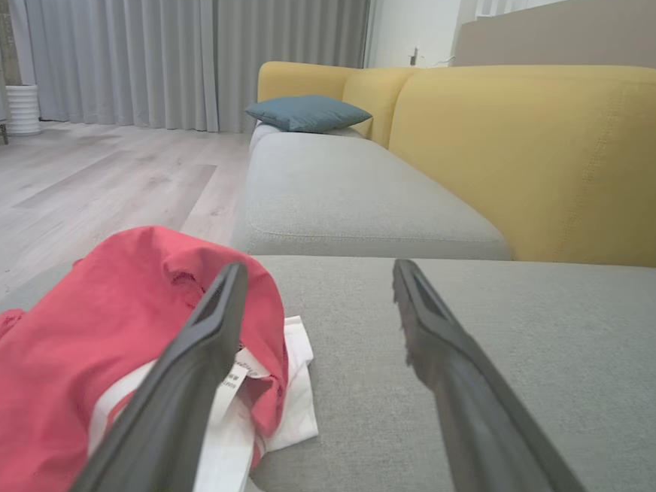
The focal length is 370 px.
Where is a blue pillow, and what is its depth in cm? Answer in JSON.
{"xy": [299, 113], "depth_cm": 167.9}
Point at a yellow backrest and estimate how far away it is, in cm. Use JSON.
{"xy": [576, 150], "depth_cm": 64.3}
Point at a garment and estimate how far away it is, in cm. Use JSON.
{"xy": [62, 349], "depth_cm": 19.8}
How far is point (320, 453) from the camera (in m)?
0.234
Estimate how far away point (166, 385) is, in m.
0.067
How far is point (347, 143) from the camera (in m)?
1.448
